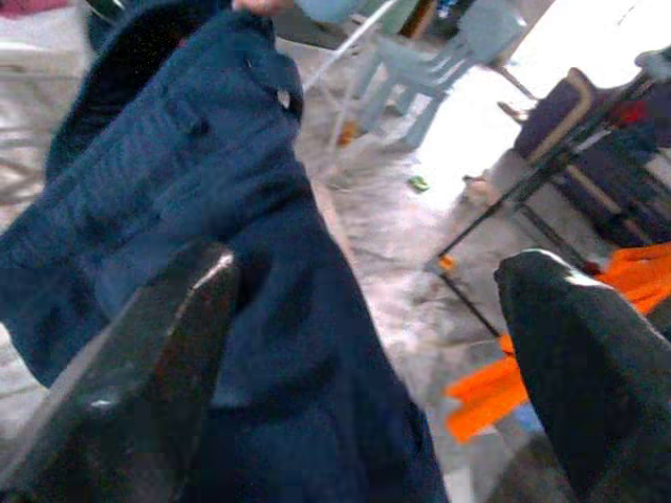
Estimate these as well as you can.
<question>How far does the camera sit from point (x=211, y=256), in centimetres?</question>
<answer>8.8 centimetres</answer>
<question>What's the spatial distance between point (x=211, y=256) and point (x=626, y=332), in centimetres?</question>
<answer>7.5 centimetres</answer>
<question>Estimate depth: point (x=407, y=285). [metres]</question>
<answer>1.213 metres</answer>
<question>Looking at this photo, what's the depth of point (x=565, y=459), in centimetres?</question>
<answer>7.6 centimetres</answer>
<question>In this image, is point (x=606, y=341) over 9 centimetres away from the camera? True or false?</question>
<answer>false</answer>
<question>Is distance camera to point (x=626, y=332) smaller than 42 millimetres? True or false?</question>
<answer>false</answer>
